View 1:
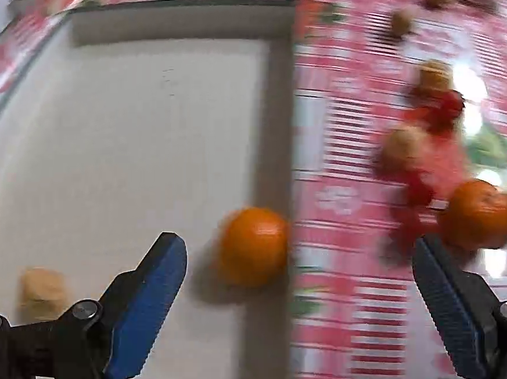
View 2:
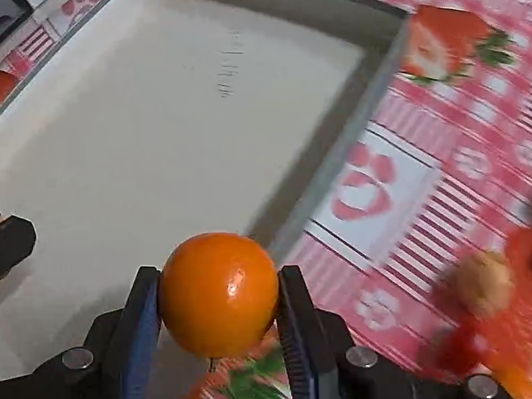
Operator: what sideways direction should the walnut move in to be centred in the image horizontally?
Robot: Left
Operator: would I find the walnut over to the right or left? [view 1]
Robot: Left
